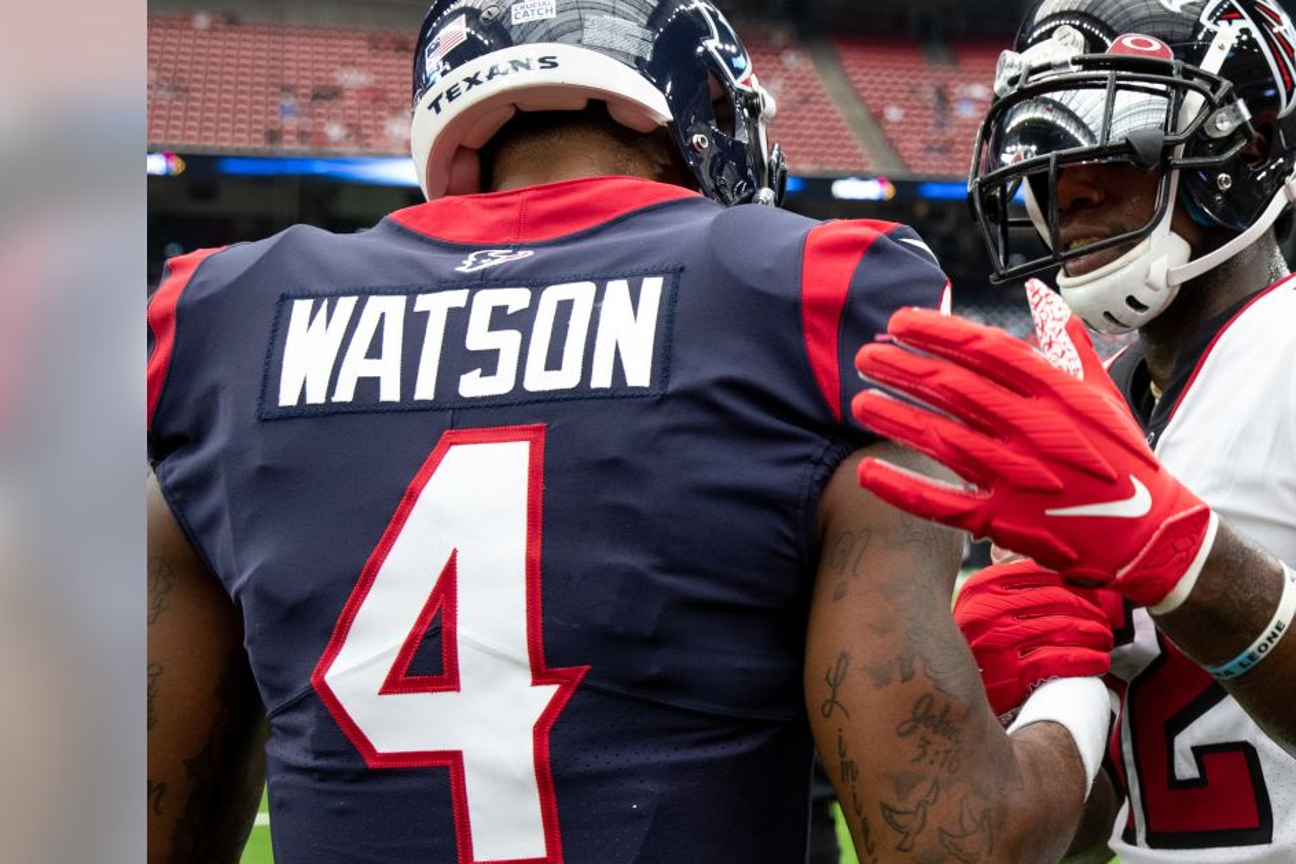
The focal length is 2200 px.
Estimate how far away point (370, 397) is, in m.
1.336
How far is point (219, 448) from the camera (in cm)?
137.3
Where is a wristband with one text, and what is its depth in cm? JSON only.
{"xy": [1266, 633], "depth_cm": 130.6}
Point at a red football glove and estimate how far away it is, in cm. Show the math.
Position in the image: (1027, 456)
Opposite edges: (866, 346), (1193, 565)
Apparent size = √((1193 - 866)² + (565 - 346)²) = 394 px
Physical size ≈ 22.0 cm
Depth = focal length · physical size / apparent size = 2200 · 22.0 / 394 = 122.8 cm
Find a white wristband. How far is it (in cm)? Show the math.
Position in the image: (1074, 717)
Opposite edges: (1046, 683), (1100, 769)
Apparent size = √((1100 - 1046)² + (769 - 683)²) = 102 px
Physical size ≈ 6.6 cm
Depth = focal length · physical size / apparent size = 2200 · 6.6 / 102 = 142.4 cm
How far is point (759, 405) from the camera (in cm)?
130.7
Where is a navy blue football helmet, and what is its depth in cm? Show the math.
Position in the image: (584, 61)
Opposite edges: (418, 36), (774, 102)
Apparent size = √((774 - 418)² + (102 - 36)²) = 362 px
Physical size ≈ 24.6 cm
Depth = focal length · physical size / apparent size = 2200 · 24.6 / 362 = 149.5 cm
